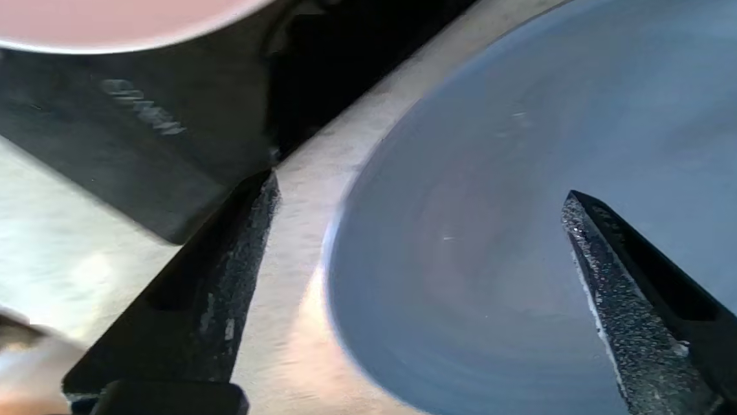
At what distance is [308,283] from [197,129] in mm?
81

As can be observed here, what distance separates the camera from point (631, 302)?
8.4 centimetres

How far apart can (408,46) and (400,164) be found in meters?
0.039

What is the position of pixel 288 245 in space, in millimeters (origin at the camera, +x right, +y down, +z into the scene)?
(-32, 16, 172)

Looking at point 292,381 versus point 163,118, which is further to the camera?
point 292,381

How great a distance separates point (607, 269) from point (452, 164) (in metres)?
0.066

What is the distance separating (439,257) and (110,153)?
4.94 inches

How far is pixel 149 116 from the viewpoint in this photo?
13.7cm

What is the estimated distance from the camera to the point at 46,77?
0.420ft

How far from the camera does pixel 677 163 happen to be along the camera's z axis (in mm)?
146

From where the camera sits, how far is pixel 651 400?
77mm

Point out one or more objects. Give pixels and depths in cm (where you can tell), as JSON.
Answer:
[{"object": "plate", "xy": [550, 168], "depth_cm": 14.8}, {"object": "pink bowl", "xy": [117, 6]}]

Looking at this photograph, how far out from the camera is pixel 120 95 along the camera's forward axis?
132 millimetres

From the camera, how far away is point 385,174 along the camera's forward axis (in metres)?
0.149

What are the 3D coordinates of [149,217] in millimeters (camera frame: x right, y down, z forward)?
(-83, 4, 162)

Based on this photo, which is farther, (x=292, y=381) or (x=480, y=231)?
(x=292, y=381)

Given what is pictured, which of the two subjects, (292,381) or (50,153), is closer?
(50,153)

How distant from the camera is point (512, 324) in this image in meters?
0.200
